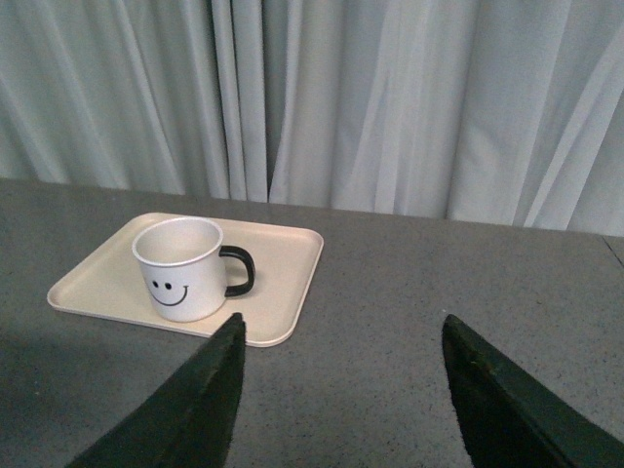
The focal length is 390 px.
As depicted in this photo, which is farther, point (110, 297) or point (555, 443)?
point (110, 297)

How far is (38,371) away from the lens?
0.380 metres

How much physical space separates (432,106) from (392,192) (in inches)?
5.54

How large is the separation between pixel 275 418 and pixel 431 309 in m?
0.219

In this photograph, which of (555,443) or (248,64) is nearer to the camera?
(555,443)

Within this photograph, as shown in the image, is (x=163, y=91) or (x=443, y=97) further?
(x=163, y=91)

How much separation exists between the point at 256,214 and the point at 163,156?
196mm

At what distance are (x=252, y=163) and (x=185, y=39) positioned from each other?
205mm

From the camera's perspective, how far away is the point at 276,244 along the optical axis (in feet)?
1.887

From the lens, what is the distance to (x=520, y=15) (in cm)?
44.1

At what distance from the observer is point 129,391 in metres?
0.361

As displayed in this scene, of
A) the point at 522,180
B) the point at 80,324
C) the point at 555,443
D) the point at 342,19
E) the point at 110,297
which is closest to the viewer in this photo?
the point at 555,443

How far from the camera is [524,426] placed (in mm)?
66

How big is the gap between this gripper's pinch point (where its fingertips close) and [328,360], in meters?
0.305

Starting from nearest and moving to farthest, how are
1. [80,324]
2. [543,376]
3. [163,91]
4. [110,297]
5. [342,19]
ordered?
[543,376] < [80,324] < [110,297] < [342,19] < [163,91]

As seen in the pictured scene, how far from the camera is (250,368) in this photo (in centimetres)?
38.1

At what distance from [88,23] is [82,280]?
40.5 centimetres

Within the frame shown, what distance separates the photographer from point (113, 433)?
0.202 feet

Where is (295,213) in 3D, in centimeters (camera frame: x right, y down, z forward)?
(-2.8, -4.3, 65.9)

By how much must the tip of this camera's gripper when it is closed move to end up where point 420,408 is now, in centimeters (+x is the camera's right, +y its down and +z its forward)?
(8.9, 12.8, 24.4)

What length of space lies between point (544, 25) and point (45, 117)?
807 millimetres

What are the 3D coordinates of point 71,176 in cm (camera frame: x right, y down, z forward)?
(-48.8, -12.5, 78.1)

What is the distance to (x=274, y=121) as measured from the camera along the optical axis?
614 mm

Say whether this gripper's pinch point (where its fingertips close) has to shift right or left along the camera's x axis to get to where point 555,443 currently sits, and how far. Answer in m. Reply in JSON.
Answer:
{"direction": "right", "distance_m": 0.030}

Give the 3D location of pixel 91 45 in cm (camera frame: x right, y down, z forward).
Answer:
(-35.6, -31.2, 61.9)

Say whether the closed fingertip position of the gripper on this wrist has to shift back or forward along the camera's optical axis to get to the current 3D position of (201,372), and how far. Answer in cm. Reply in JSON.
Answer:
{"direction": "back", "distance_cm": 2.5}

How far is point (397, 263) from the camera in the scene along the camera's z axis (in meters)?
0.530
